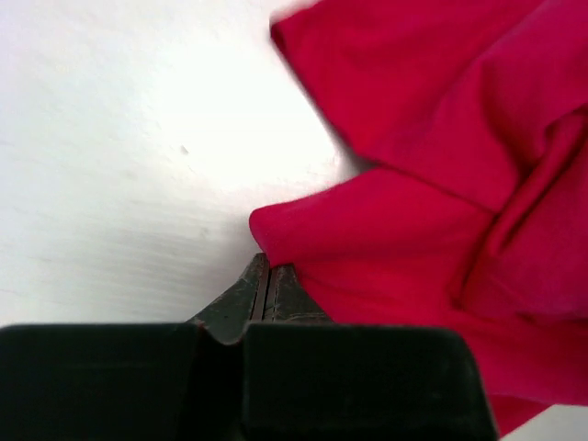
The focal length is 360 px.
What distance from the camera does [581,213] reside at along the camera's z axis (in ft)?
0.487

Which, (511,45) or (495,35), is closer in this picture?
(511,45)

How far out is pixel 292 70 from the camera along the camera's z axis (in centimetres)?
19.8

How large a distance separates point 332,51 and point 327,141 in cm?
4.7

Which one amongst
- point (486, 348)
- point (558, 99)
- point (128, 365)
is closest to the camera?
point (128, 365)

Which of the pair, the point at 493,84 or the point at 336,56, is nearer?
the point at 493,84

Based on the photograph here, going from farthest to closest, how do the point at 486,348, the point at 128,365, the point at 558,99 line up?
the point at 486,348 > the point at 558,99 > the point at 128,365

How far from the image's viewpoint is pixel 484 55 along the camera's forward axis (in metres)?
0.166

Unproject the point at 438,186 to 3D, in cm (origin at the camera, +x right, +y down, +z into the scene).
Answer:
(7.3, -1.8, 17.2)

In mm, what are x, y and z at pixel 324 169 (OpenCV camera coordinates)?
(21, -31, 205)

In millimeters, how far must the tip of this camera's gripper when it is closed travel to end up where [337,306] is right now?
47

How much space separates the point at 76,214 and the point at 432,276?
19.0 cm

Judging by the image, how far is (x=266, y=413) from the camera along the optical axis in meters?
0.030

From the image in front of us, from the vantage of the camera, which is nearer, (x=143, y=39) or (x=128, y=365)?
(x=128, y=365)

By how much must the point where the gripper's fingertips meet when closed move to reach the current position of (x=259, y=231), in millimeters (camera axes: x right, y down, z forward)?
(-7, -14, 13)

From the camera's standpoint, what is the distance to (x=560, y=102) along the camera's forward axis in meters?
0.151

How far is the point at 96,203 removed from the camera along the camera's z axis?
0.193 m

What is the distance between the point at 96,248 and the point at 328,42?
167 millimetres

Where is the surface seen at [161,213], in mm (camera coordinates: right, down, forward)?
(-69, -6, 197)

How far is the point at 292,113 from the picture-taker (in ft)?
0.660

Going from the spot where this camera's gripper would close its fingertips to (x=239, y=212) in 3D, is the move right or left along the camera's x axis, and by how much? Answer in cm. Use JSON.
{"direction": "left", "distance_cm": 2.1}

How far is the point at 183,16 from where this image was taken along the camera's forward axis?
0.628ft

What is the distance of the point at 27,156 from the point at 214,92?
0.341ft

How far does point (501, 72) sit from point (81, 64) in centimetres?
20.7

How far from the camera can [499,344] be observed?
185 mm

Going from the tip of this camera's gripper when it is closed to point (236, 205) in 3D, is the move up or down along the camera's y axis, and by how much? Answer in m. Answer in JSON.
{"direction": "up", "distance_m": 0.027}

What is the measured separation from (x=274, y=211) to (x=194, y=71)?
0.303ft
